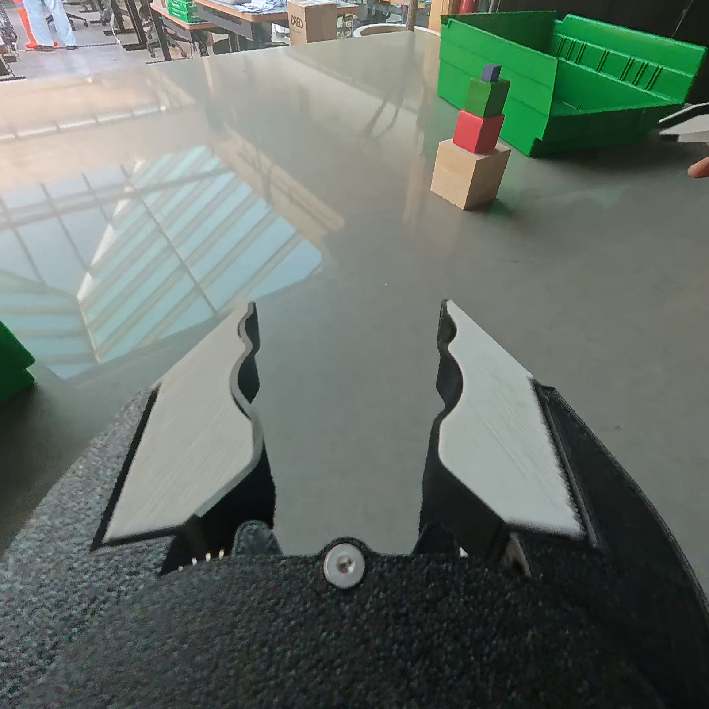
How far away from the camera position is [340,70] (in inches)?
27.01

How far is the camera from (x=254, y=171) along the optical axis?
410mm

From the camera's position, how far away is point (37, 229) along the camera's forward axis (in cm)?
33.1

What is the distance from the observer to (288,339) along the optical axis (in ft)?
0.826

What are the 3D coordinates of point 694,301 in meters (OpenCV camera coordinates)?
(0.270, -0.043, 0.281)

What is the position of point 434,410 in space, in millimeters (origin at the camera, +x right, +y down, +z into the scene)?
(49, 33, 219)

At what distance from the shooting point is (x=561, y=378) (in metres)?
0.234

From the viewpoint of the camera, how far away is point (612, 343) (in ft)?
0.831

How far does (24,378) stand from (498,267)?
0.349 metres

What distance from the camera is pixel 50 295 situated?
275 millimetres

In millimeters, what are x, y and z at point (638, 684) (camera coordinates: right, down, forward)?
(33, 38, 43)

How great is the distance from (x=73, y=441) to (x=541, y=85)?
0.544 m

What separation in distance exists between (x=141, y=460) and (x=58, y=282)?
30.0 centimetres

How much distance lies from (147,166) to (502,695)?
52.8 cm

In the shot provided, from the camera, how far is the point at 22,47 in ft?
14.046

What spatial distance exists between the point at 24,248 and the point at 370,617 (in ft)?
1.360

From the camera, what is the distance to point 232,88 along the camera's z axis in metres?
0.603
